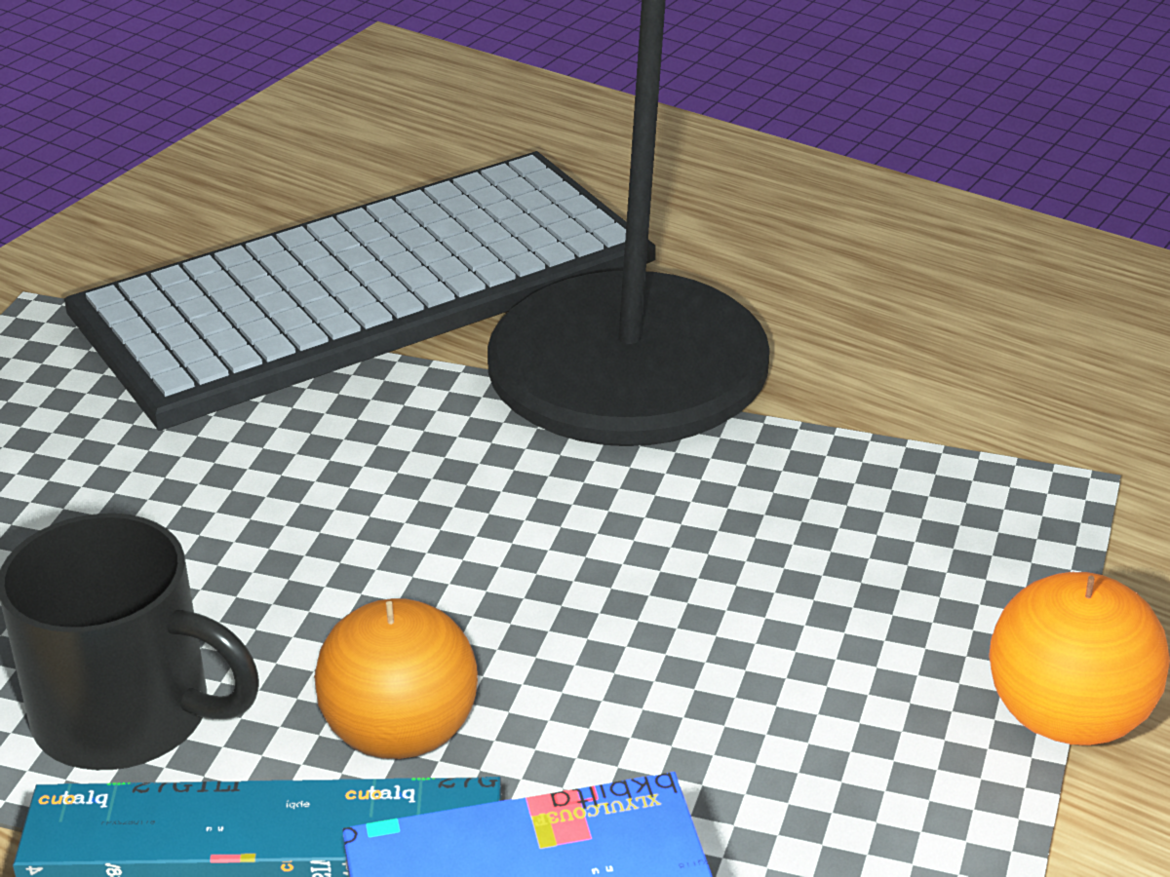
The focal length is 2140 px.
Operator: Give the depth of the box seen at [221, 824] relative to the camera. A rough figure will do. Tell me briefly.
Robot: Maybe 82 centimetres.
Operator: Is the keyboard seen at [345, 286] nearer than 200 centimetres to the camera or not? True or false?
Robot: true
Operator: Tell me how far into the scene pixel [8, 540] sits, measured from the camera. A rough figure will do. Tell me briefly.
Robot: 102 centimetres or so.
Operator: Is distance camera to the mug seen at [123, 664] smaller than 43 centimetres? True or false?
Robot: false
